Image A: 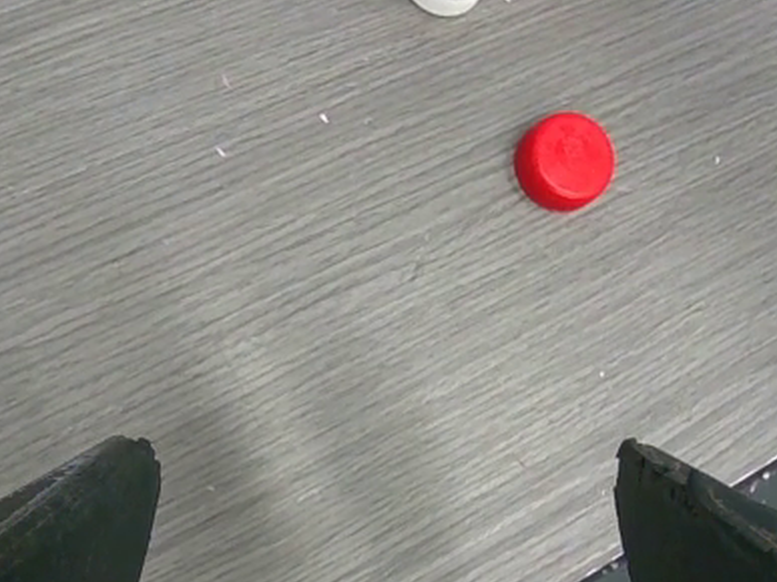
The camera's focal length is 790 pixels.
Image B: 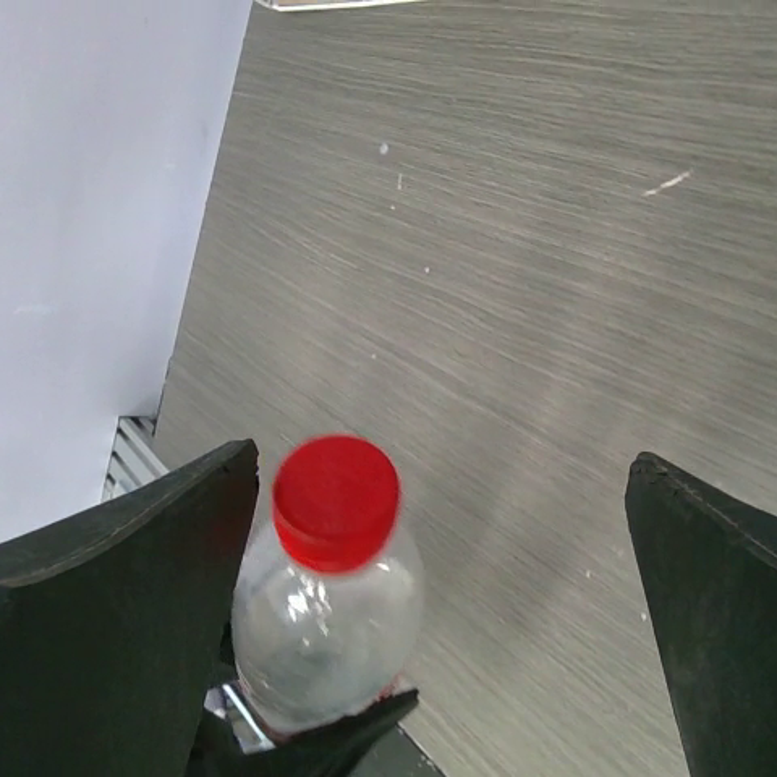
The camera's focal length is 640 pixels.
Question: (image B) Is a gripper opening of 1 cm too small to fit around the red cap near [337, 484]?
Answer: Yes.

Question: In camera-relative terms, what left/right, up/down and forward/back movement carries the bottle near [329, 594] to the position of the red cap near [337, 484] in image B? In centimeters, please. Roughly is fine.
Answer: right: 1, then up: 4, then back: 3

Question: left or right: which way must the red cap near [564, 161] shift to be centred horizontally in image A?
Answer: left

